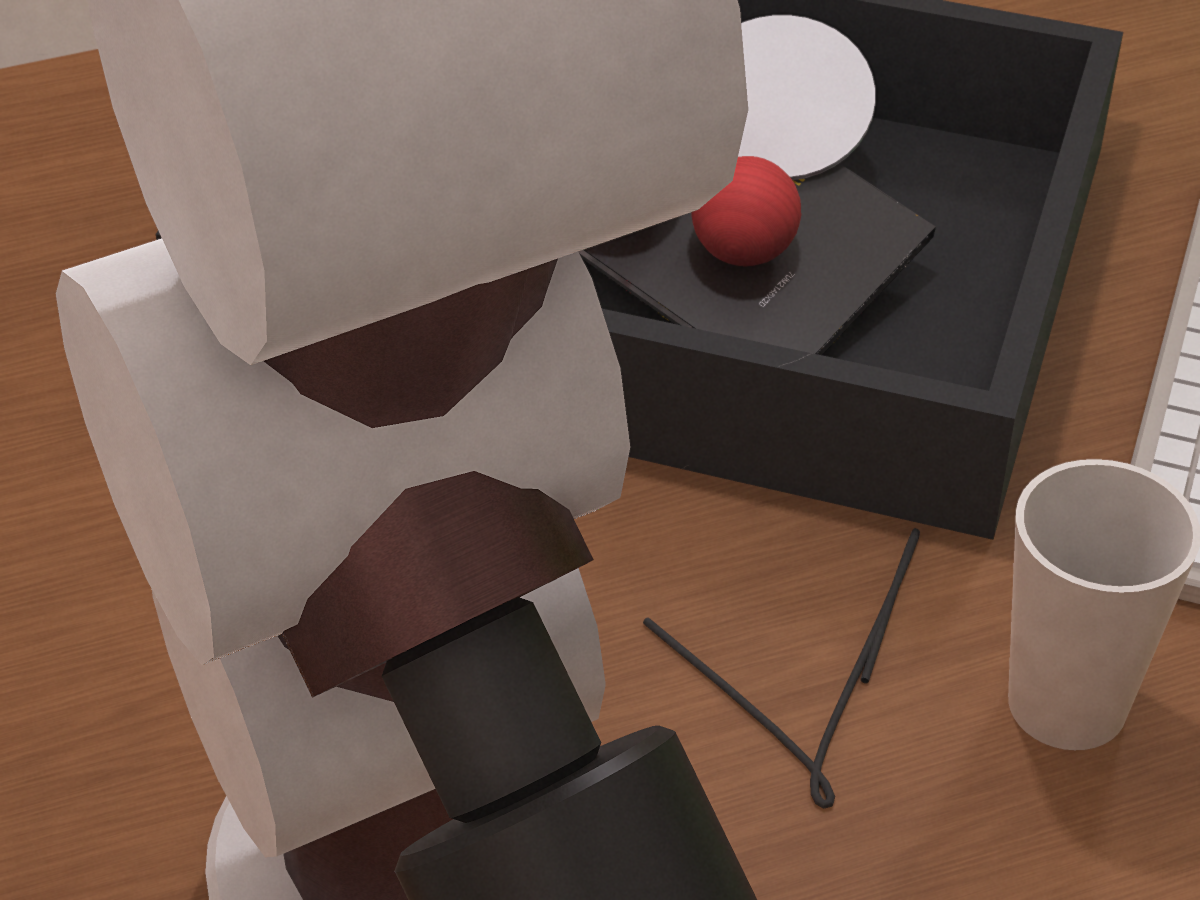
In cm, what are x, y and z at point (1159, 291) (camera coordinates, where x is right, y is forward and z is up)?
(27.9, 113.0, 7.9)

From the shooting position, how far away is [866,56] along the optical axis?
3.947 ft

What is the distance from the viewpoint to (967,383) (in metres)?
1.079

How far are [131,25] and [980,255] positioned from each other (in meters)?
0.702

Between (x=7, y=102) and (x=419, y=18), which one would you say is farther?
(x=7, y=102)

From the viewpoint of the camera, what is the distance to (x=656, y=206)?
53.0 centimetres

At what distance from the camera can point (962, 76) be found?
119.3cm

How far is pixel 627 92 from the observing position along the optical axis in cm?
50.0

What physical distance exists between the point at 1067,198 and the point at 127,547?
0.462 metres

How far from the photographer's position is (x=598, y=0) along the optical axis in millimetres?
491

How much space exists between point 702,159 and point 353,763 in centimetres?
27.7

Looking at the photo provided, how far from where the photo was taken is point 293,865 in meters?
0.827

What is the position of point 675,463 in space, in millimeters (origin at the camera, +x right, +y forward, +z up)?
(35, 1041, -6)

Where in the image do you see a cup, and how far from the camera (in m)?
(1083, 624), 0.862 m

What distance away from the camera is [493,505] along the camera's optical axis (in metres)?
0.580

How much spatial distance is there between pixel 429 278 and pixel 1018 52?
2.396 feet

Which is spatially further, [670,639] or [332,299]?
[670,639]

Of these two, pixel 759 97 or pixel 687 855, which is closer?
pixel 687 855
